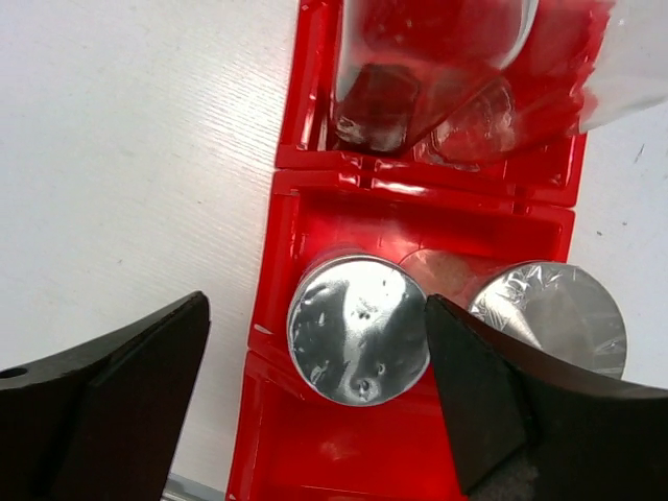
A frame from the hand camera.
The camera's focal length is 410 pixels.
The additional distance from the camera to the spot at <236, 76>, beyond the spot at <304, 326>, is 13.7 cm.
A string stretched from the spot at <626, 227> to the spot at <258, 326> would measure 29.3 cm.
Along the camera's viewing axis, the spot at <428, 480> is 31.6 cm out.
